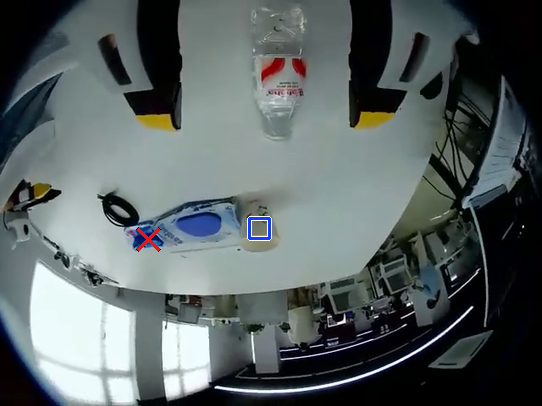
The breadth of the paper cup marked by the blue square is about 5.9 centimeters.
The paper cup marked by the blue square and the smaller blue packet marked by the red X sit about 31.6 centimeters from each other.
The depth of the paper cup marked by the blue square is 29.6 centimeters.
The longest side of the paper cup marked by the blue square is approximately 9.0 centimeters.
